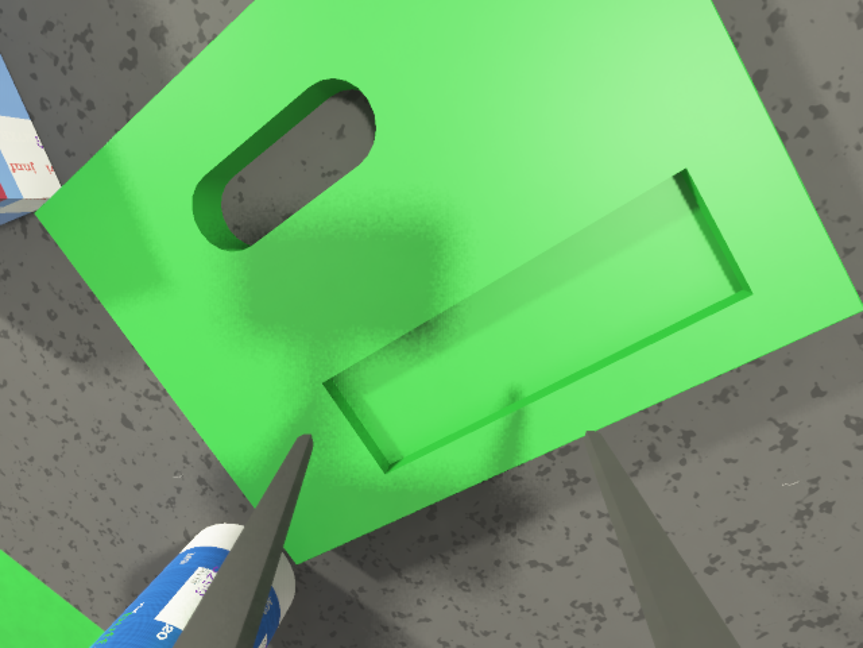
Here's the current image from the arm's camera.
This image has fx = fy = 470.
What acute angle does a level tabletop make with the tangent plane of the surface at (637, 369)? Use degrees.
Approximately 0°
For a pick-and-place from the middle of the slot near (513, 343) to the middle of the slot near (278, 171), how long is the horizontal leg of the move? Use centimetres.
Approximately 10cm
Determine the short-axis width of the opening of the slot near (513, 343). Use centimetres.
Approximately 4cm
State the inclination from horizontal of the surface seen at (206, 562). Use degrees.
Approximately 90°
